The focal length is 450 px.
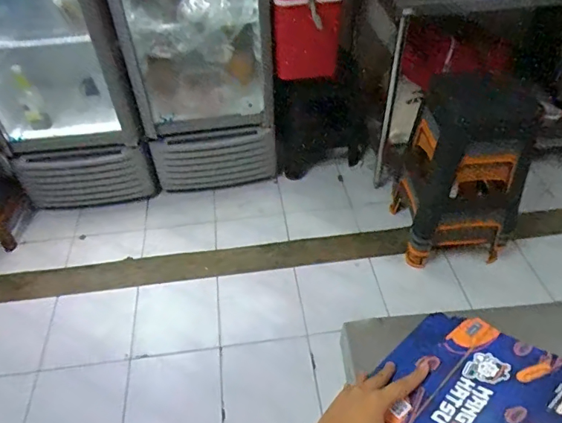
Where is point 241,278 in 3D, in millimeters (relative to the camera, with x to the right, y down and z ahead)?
(-153, 257, 1727)

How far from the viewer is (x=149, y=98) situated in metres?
1.74

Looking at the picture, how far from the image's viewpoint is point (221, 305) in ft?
5.36

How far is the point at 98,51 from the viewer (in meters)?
1.49

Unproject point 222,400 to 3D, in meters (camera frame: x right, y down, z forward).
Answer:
(-0.178, 0.576, 1.367)

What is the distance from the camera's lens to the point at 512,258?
1672 millimetres

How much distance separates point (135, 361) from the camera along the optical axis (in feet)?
4.91

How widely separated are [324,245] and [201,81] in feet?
2.66

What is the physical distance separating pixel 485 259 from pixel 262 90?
1077mm

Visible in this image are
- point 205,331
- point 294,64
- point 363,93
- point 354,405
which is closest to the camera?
point 354,405

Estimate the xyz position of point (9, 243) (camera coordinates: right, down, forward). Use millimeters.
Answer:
(-1184, 138, 1950)

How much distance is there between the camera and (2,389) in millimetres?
1462

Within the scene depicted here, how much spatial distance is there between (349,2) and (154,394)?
169.9cm

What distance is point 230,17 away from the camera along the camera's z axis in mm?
1561

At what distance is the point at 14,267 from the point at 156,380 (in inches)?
31.82

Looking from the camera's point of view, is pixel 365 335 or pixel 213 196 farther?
pixel 213 196

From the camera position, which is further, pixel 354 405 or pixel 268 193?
pixel 268 193

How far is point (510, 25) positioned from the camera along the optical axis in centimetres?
186.4

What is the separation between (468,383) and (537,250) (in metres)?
1.44

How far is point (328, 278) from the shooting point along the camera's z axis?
5.662 ft

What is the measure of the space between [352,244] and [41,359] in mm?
1174

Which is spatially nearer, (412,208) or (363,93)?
(412,208)

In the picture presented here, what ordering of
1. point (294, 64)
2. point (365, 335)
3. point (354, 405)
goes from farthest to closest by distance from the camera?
point (294, 64) > point (365, 335) > point (354, 405)
